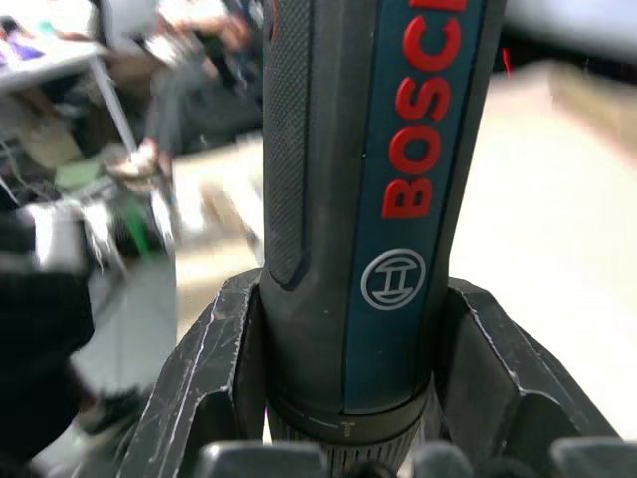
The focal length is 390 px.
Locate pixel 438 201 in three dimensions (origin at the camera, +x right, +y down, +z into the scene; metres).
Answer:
(0.019, -0.005, 0.061)

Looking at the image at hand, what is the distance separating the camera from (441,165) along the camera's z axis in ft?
0.20

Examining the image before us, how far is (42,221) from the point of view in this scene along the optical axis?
325 mm

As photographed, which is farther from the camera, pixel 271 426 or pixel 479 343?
pixel 271 426

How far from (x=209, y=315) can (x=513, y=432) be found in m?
0.05

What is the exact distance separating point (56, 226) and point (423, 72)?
0.36 meters

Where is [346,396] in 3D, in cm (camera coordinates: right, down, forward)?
(0.5, 3.1, 7.3)

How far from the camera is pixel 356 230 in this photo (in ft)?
0.20

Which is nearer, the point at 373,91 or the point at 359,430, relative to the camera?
the point at 373,91

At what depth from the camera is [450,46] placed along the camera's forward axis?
0.06 meters

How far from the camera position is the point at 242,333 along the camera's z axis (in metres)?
0.06

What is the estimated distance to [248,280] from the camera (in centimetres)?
7.9

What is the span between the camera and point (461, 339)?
7.1 cm

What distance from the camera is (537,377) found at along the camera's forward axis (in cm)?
5.8

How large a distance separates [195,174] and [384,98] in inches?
25.16

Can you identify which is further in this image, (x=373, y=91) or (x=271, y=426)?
(x=271, y=426)

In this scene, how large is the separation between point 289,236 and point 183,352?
0.03m

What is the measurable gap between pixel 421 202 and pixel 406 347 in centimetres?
2.8

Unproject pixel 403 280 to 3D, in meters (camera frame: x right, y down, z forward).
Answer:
(0.014, 0.008, 0.064)

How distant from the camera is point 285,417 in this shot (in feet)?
0.26

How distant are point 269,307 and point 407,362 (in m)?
0.03
